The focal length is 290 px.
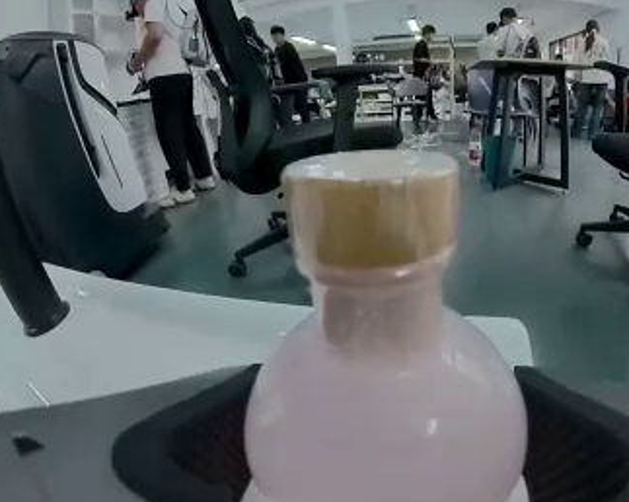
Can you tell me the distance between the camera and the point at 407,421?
0.052 metres

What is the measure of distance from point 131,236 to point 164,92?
106.8 cm

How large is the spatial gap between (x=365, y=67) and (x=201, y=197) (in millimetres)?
1783

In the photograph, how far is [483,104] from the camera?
6.046 feet

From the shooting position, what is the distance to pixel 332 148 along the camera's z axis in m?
0.813

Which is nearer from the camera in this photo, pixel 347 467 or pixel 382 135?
pixel 347 467

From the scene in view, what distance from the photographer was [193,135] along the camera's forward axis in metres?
2.126

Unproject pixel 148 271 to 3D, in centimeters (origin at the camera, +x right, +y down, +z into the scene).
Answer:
(-72.2, 9.6, 125.8)

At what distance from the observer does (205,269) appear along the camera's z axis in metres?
1.192

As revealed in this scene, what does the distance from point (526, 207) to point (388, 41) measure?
533.2cm

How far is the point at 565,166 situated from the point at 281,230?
5.199 ft

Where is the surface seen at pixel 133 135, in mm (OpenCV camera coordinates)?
(-1319, -779, 1926)

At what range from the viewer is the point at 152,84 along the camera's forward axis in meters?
1.720

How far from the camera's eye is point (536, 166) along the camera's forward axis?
5.338 feet

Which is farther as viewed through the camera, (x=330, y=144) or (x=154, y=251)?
(x=154, y=251)

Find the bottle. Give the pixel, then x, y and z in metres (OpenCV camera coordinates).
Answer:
(384, 438), at (0.012, 0.037, 0.052)

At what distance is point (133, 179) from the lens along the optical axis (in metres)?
1.296

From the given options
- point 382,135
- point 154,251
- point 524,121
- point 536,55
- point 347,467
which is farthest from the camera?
point 536,55
